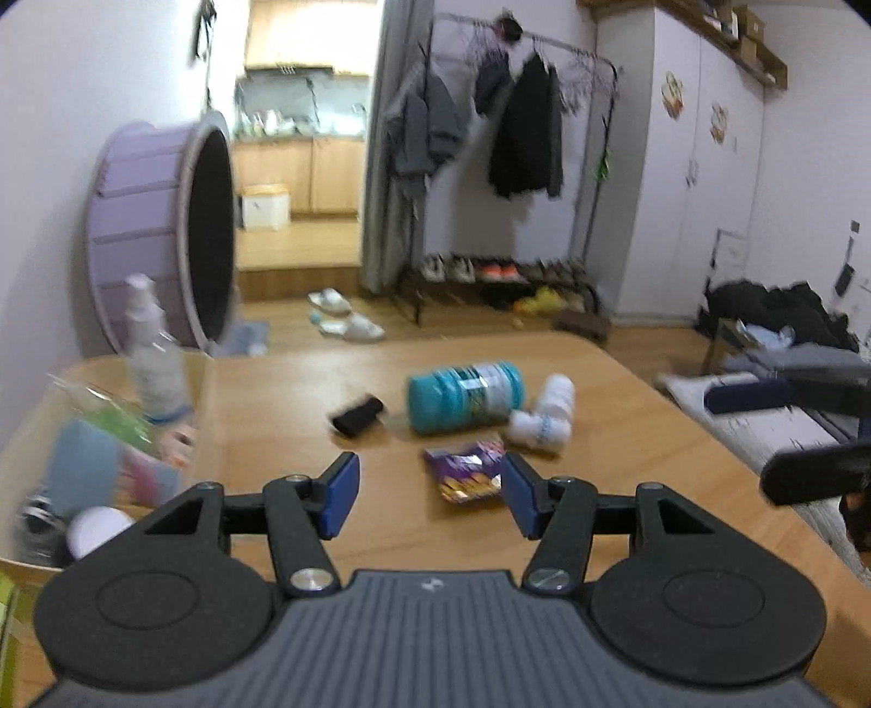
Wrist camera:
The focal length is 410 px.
**Question:** In a mirror-image copy of this photo, is the white spray bottle @ (x=155, y=360) to the left or right of the teal jar?
**Answer:** right

**Question:** Poking the teal jar so it drifts away from the white spray bottle @ (x=155, y=360): right or left side, as the camera sees it?
**Answer:** left

